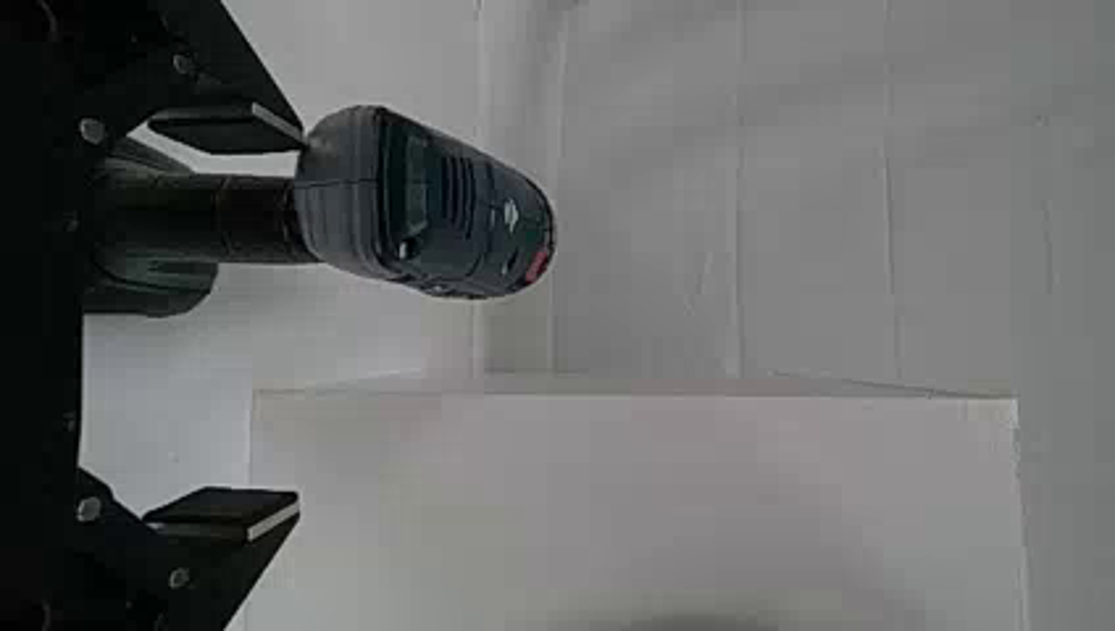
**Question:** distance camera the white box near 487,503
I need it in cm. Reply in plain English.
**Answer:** 30.2 cm, roughly.

